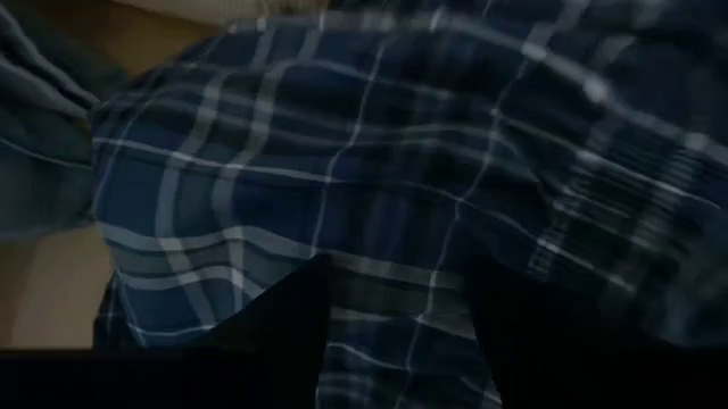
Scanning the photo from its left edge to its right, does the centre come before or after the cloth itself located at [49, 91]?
after
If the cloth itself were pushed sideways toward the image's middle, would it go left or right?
right
